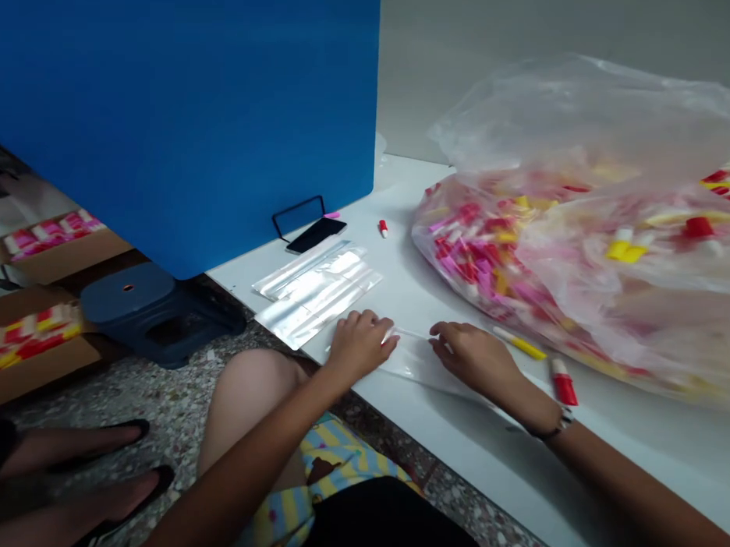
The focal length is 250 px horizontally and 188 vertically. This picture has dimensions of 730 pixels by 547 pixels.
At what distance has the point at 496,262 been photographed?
1.239 feet

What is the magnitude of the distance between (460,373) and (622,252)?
28.1 centimetres

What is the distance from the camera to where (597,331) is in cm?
31.0

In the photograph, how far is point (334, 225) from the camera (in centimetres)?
61.3

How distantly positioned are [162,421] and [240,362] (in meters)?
0.903

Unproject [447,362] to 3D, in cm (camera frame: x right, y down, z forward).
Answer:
(9.6, 14.0, 30.5)

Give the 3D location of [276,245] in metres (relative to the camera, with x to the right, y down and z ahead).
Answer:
(-0.211, -0.088, 0.557)

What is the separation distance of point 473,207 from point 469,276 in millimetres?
157

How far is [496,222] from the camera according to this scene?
406mm

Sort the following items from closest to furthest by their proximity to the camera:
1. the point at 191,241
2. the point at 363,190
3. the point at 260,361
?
the point at 260,361, the point at 191,241, the point at 363,190

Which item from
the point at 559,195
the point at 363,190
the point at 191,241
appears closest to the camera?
the point at 559,195

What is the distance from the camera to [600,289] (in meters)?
0.292

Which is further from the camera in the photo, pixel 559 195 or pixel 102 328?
pixel 102 328

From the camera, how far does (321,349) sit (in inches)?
15.08

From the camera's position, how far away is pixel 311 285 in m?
0.430

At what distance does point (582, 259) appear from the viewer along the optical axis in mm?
371

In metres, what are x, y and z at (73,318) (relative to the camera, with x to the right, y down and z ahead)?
(-1.110, 0.230, 0.821)

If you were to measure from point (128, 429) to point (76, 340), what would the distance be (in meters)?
0.447

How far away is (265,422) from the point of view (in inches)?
10.45

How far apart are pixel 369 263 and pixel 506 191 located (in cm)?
29.7

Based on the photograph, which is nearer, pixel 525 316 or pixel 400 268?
pixel 525 316

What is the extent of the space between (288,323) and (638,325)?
0.452 meters
